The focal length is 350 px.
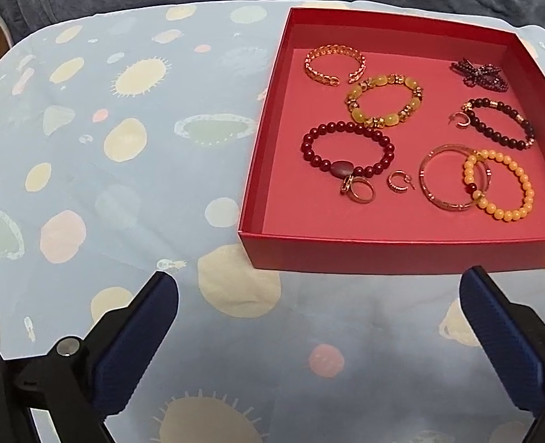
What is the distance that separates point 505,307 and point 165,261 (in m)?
0.200

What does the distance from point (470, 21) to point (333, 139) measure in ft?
0.977

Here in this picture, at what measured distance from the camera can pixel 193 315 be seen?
0.206m

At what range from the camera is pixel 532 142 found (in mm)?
236

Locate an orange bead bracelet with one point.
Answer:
(500, 182)

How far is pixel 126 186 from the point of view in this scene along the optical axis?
0.852 ft

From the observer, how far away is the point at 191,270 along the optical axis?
221mm

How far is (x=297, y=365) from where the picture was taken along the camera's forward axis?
187 millimetres

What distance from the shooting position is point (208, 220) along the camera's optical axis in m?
0.238

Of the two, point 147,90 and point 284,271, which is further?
point 147,90

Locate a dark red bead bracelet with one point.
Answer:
(348, 153)

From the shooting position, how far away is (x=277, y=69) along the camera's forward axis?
0.249 m

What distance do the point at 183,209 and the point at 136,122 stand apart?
0.370 feet

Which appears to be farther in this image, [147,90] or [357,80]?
[147,90]

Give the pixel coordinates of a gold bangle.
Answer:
(449, 178)

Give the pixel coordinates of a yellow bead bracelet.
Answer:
(383,100)

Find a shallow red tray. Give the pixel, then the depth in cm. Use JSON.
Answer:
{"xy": [423, 250], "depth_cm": 16.8}

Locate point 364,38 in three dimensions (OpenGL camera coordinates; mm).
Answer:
(89, 181, -302)

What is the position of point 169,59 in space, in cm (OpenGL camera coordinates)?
(-11.8, 17.2, -34.2)

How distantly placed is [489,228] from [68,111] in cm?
40.7

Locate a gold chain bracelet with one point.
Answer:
[335,65]

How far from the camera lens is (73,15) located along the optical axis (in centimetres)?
77.1

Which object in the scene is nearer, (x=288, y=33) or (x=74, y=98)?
(x=288, y=33)
